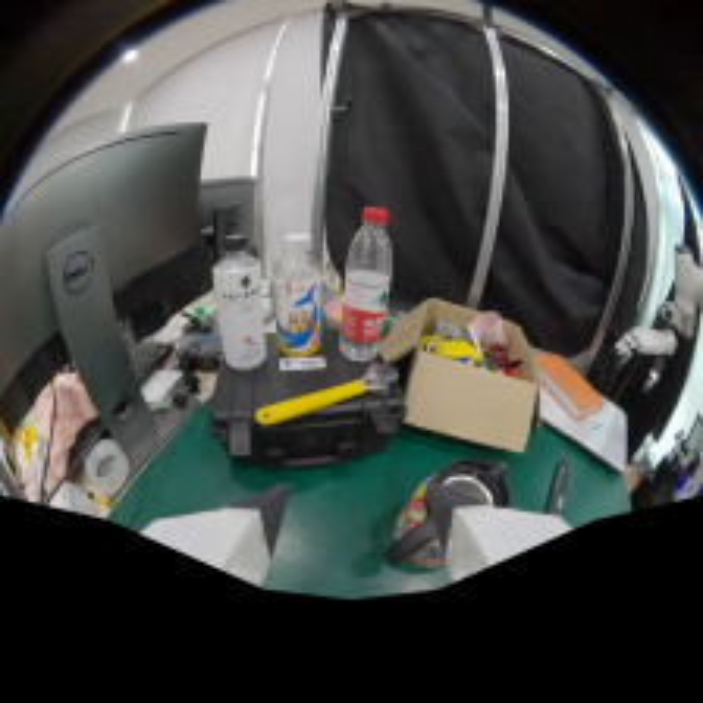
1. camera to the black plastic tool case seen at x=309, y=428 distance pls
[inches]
13.3 inches
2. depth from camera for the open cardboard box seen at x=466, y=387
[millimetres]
431 millimetres
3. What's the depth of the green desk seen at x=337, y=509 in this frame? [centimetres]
33.8 centimetres
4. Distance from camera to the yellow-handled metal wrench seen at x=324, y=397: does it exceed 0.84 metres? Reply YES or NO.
NO
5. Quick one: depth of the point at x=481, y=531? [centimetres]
6.9 centimetres
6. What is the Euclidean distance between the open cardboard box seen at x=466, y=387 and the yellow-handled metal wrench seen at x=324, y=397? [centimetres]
24.4 centimetres
